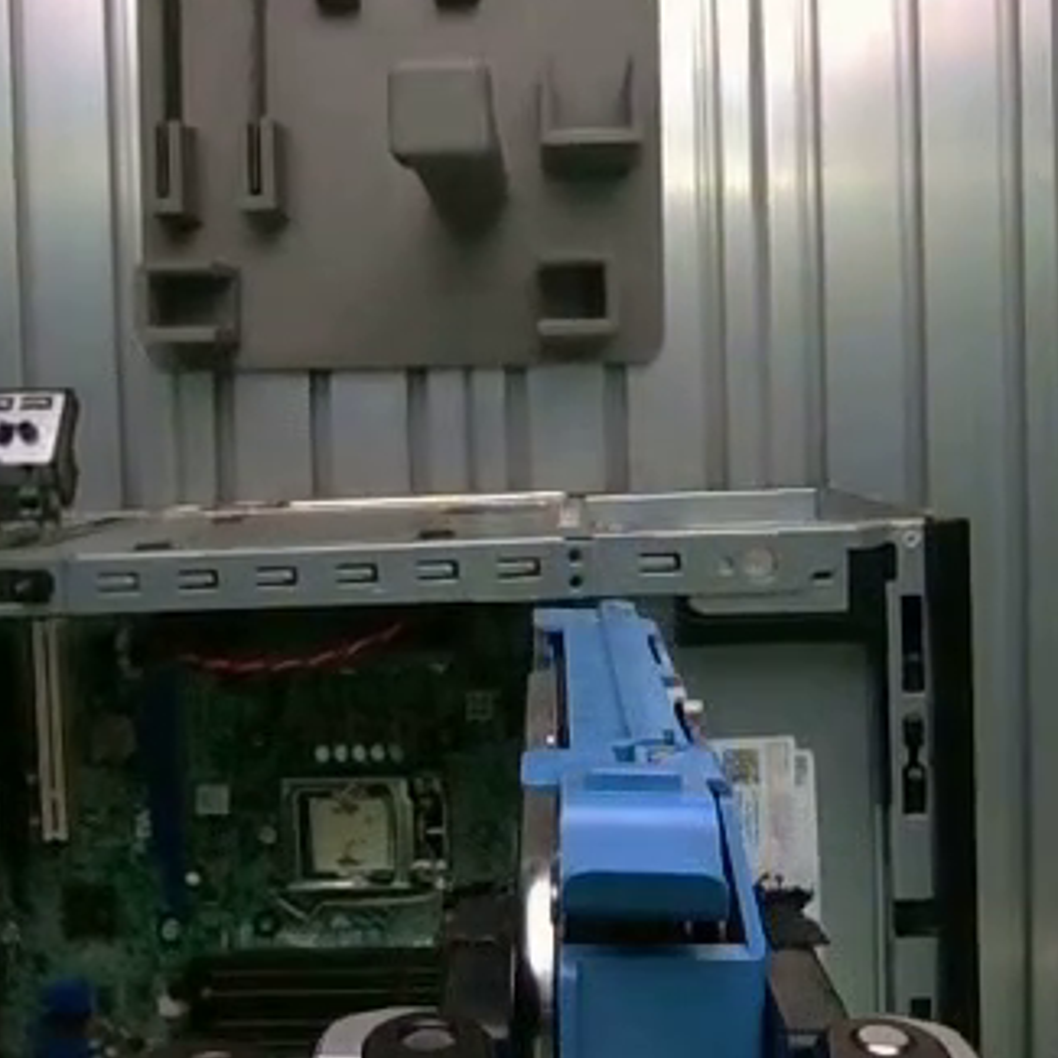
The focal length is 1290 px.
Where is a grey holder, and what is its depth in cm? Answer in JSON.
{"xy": [405, 112], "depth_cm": 37.2}
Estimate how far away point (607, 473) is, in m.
0.517
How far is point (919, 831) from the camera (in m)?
0.350
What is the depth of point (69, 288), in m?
0.525
